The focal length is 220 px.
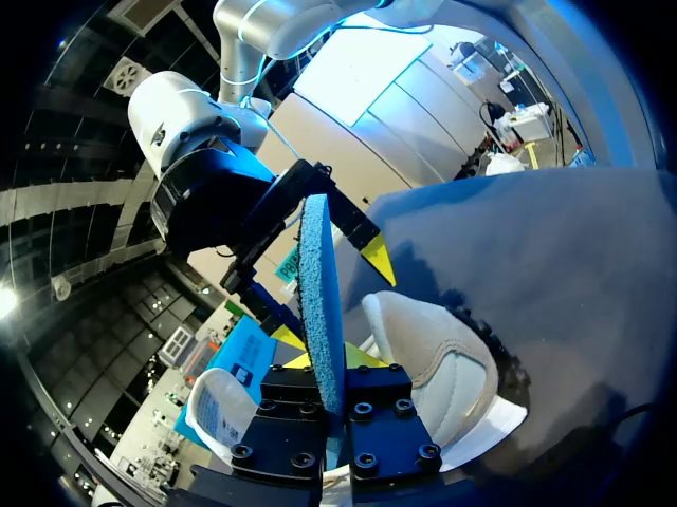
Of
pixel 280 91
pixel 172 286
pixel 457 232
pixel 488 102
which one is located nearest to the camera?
pixel 457 232

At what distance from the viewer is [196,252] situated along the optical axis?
241.3 cm

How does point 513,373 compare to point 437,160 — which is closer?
point 513,373

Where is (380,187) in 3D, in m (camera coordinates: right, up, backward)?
(0.411, 0.678, -2.021)

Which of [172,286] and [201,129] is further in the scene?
[172,286]

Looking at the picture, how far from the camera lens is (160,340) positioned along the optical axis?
4788mm

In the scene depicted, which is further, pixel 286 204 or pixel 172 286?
pixel 172 286

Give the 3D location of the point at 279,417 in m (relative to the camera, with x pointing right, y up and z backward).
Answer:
(-0.020, -0.055, -0.061)

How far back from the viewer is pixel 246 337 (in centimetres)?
59.4

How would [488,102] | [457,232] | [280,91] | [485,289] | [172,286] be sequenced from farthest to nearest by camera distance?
[172,286], [280,91], [488,102], [457,232], [485,289]

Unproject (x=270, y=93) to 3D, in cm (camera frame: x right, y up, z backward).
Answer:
(-177.1, 440.3, -455.5)

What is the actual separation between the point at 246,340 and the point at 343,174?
1.777m

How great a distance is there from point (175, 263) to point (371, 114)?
7.292 m

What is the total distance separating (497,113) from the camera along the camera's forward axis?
1.471 m

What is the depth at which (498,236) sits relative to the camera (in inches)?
8.12

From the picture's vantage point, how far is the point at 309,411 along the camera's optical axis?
62 mm

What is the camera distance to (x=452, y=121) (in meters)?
1.844

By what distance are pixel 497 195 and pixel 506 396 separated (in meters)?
0.260

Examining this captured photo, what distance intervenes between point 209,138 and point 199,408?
19.8 cm

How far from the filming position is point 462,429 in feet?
0.236

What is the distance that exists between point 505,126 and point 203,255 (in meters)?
3.602

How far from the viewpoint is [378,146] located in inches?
74.36

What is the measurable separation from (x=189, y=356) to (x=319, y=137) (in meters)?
3.185
